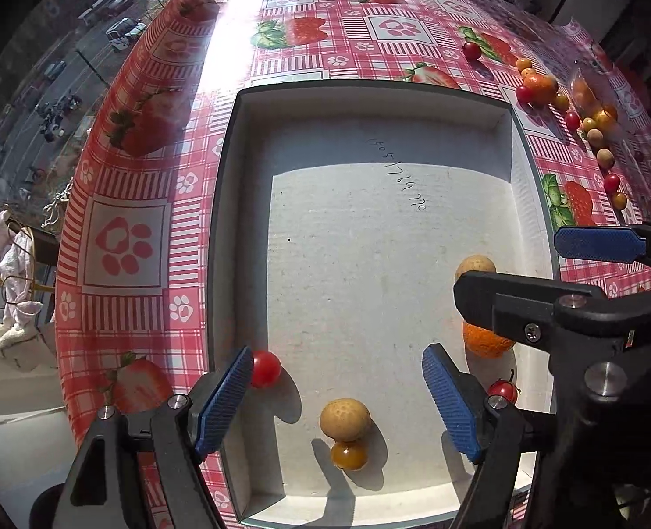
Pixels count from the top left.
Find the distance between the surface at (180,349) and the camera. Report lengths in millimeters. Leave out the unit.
157
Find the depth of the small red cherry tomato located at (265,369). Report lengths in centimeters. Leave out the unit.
13.9
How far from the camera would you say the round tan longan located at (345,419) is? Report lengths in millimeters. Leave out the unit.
123
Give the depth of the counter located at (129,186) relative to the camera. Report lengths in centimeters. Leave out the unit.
16.5
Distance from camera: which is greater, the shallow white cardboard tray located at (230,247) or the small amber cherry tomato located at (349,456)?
shallow white cardboard tray
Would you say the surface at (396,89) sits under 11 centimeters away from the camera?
no
